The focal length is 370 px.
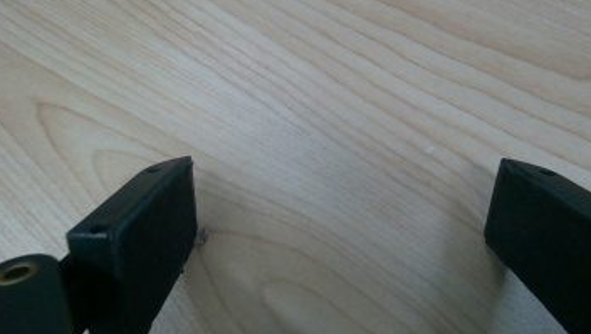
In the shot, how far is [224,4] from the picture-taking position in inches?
5.72

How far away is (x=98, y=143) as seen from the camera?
0.385 feet

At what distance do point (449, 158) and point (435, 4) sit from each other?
7.0 centimetres

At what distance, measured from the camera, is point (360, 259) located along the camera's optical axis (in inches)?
3.87

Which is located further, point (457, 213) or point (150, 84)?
point (150, 84)

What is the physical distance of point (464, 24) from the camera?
5.39 inches

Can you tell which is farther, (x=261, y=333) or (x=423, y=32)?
(x=423, y=32)

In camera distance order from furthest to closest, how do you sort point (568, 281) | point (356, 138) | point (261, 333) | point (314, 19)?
point (314, 19)
point (356, 138)
point (261, 333)
point (568, 281)

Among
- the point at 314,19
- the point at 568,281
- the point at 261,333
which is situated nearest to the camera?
the point at 568,281

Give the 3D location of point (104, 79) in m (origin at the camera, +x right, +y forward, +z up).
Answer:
(-0.067, 0.129, 0.031)

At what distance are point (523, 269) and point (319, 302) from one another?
1.87 inches

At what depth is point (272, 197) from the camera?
0.107 meters

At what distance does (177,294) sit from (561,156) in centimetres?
12.0

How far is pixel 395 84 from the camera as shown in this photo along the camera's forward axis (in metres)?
0.125

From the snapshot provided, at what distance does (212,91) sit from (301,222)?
5.6 cm

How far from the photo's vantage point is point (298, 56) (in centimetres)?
13.2

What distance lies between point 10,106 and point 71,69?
2.3 cm

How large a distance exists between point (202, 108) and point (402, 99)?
0.220 ft

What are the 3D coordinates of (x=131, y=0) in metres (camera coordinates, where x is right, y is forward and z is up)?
(-0.066, 0.148, 0.067)

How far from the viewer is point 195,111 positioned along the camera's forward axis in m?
0.122

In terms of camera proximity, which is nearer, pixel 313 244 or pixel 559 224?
pixel 559 224

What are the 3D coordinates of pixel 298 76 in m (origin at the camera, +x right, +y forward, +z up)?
(0.001, 0.128, 0.032)

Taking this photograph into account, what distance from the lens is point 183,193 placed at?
0.276 ft
